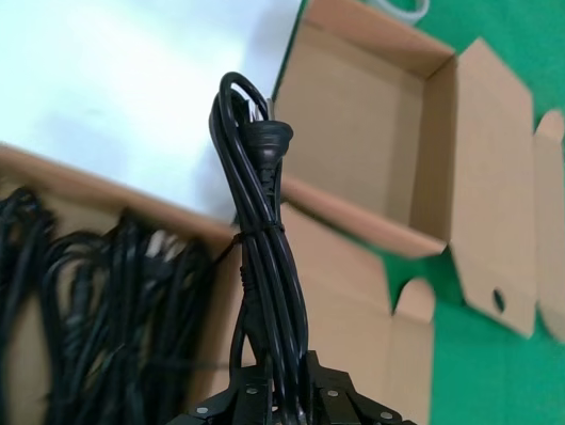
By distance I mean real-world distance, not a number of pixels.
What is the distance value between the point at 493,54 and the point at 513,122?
8.7 centimetres

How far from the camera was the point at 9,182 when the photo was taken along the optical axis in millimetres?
302

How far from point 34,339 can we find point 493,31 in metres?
0.67

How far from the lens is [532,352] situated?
450mm

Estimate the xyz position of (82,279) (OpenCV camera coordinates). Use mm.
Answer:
(-141, 47, 288)

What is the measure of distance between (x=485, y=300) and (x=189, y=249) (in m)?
0.28

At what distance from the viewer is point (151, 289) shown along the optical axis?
29.1 cm

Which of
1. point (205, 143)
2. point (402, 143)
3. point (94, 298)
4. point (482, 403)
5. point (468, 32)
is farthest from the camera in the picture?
point (468, 32)

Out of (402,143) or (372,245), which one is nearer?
(372,245)

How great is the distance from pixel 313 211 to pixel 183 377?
0.561 feet

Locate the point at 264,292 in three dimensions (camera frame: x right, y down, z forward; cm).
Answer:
(-0.6, 2.8, 14.7)

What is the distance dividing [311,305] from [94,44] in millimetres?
302

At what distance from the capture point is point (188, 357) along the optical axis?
0.973ft

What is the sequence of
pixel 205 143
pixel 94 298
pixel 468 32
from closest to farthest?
pixel 94 298 → pixel 205 143 → pixel 468 32

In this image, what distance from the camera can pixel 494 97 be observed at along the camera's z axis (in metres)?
0.50

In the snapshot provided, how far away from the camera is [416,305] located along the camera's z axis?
1.347 feet

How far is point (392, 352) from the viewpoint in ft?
1.27

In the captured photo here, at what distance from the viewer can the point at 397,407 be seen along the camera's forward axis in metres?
0.37

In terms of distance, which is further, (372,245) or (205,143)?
(372,245)

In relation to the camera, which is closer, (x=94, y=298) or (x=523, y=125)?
(x=94, y=298)

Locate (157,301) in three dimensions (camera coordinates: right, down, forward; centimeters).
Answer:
(-8.9, 6.4, 29.5)

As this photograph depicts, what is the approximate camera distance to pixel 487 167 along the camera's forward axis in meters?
0.46

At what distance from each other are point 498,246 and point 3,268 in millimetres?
444
